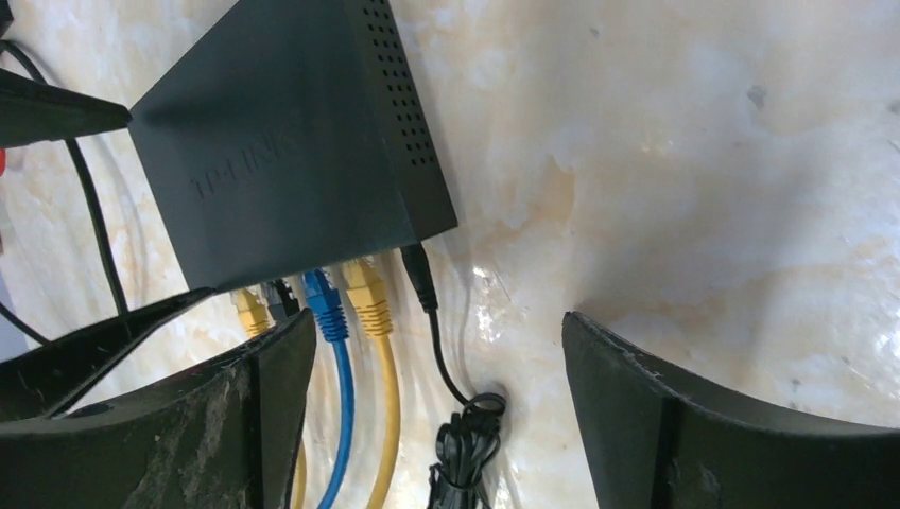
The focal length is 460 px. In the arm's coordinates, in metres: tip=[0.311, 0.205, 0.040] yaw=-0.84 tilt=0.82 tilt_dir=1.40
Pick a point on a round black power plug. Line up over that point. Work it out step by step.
Round black power plug: pixel (419, 274)
Going straight down, the gripper lands at: (478, 298)
Offset right in the image ≈ -0.014 m
Offset up in the image ≈ 0.011 m
Image right, in the arm's axes = (cos(yaw), sin(yaw)) = (cos(-0.84), sin(-0.84)) = (0.667, -0.745)
Image up, in the arm's axes = (-sin(yaw), cos(yaw)) = (0.745, 0.667)
Move = offset right * image right + offset up * image up = -0.014 * (0.667, -0.745) + 0.011 * (0.745, 0.667) = (-0.001, 0.018) m
New position = tip + move = (0.311, 0.205) + (-0.001, 0.018) = (0.310, 0.223) m
Length of the move = sqrt((-0.001)^2 + 0.018^2) = 0.018 m
Lined up before moving (within 0.02 m)? 0.018 < 0.02, so yes
